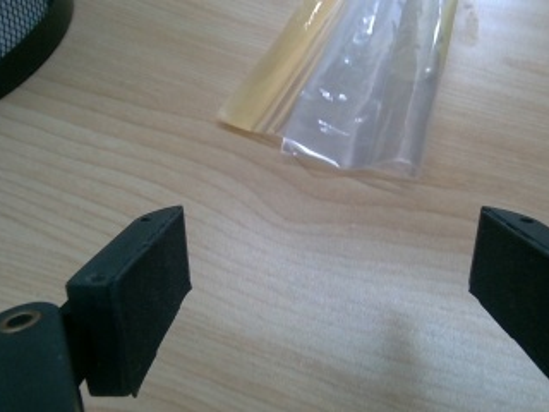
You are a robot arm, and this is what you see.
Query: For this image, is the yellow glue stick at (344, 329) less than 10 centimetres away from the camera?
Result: I can't answer that: there isn't a yellow glue stick in the photo.
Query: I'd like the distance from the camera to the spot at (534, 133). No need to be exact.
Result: ~17 centimetres
